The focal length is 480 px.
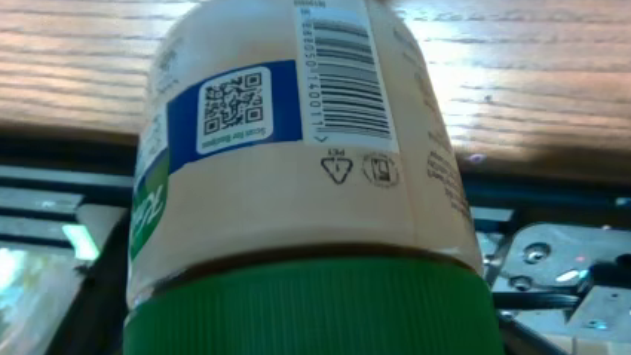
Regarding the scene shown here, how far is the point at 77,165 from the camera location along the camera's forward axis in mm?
196

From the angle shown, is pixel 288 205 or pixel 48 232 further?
pixel 48 232

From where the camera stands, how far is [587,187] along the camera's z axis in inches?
7.22

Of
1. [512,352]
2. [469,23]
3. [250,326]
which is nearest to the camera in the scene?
[250,326]

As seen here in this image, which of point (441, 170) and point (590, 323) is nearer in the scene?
point (441, 170)

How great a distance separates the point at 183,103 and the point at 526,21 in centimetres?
11.0

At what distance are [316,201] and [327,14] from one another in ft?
0.135

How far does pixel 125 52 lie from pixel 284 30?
0.105 m

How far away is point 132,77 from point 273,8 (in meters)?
0.105

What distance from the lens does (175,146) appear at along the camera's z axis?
0.279 ft

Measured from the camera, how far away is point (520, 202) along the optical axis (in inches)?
6.97

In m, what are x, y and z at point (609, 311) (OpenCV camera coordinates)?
(0.120, 0.055, 0.195)

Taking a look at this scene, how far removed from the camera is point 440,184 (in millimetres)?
85

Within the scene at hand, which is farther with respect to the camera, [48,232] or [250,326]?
[48,232]

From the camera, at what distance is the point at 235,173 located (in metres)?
0.077

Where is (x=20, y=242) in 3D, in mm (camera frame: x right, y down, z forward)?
(-147, 32, 233)

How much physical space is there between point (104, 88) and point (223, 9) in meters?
0.108

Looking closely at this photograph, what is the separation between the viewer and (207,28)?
0.095 meters

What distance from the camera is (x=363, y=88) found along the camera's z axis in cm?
8.7

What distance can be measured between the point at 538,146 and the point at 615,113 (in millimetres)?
26

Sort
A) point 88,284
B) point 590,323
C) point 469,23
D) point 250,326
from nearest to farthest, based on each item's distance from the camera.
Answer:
1. point 250,326
2. point 469,23
3. point 88,284
4. point 590,323

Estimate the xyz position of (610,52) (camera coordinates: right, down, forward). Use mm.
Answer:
(90, -38, 150)

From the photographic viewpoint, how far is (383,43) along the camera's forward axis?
97 millimetres
